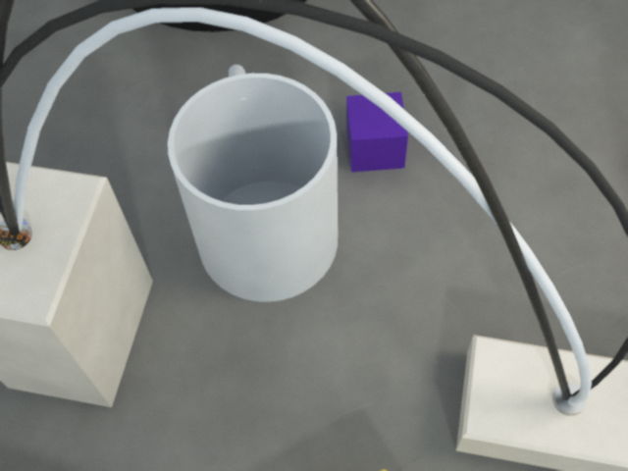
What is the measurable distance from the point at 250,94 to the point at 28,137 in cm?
15.4

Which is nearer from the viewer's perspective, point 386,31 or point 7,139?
point 386,31

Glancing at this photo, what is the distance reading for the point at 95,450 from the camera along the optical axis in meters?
0.475

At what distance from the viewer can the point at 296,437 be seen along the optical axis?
47.5 centimetres

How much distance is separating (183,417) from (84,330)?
3.56 inches

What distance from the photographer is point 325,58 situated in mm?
295

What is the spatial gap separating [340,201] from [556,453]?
0.211 metres

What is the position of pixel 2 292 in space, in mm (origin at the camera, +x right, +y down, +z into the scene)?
(-147, 27, 390)

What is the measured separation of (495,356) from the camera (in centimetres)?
46.3

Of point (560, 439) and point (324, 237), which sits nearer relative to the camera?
point (560, 439)

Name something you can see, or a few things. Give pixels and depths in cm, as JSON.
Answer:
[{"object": "cube", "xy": [374, 135], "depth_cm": 53.4}]

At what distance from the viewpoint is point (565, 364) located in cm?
45.9

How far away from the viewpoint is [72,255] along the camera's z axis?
40.0 cm

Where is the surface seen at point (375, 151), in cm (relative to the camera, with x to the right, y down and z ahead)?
(4.0, -5.5, 54.5)

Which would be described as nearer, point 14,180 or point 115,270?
point 14,180

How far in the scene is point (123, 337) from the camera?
19.13 inches

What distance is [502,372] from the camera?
0.458m

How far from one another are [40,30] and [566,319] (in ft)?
0.794
